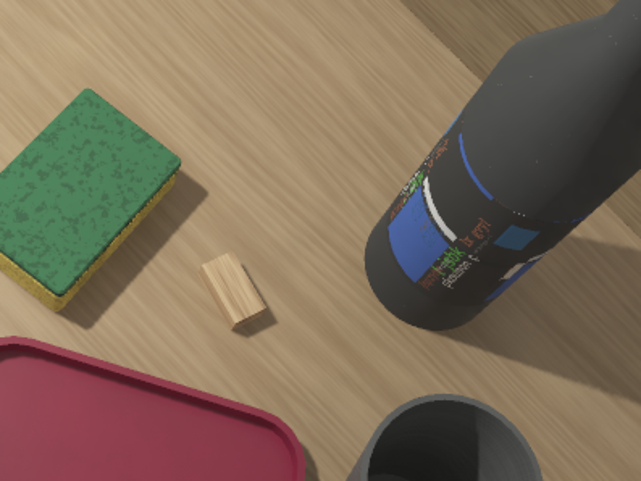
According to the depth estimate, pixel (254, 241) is 686 mm from the camera.
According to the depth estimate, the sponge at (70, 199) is 636 mm from the camera.
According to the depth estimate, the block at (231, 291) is 658 mm from the camera.
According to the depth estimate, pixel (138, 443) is 623 mm from the camera.
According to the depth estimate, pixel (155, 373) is 643 mm from the camera.
